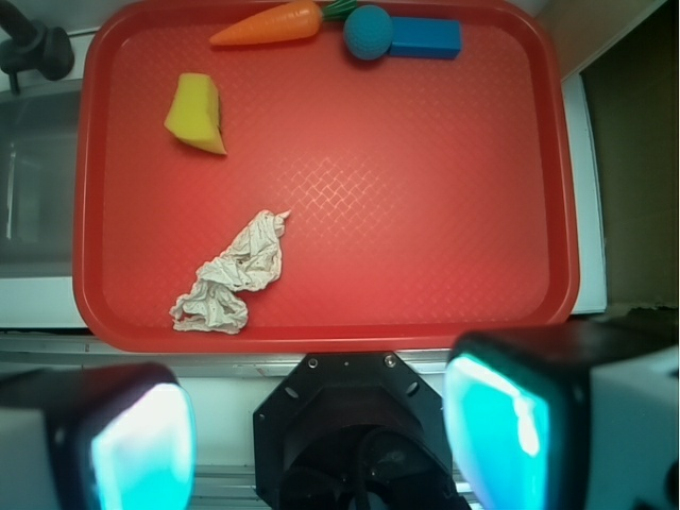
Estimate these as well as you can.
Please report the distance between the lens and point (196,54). 29.4 cm
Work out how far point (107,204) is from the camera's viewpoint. 28.4 cm
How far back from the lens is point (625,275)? 27.7 cm
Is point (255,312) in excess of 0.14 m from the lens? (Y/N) Y
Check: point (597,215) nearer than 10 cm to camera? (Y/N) N
